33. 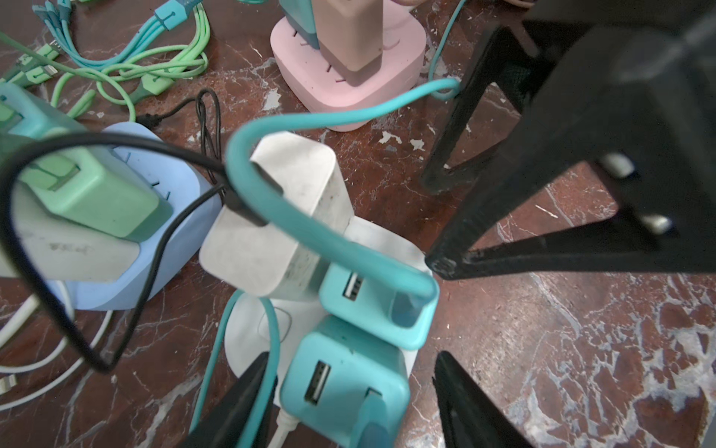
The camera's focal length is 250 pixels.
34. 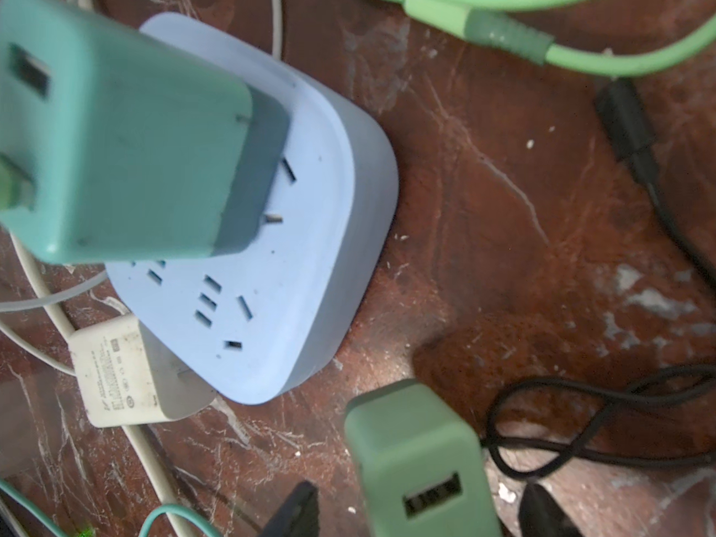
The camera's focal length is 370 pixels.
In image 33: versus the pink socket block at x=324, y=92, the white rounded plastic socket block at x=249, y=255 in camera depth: closer
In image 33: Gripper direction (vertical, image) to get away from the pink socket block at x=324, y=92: down.
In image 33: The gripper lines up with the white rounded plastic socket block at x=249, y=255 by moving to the left.
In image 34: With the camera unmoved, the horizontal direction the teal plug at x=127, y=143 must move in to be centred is right.
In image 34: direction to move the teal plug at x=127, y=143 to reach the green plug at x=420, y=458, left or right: right
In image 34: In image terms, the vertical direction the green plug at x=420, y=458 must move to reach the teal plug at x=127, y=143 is up.
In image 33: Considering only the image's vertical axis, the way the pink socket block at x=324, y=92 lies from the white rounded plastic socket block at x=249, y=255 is up.
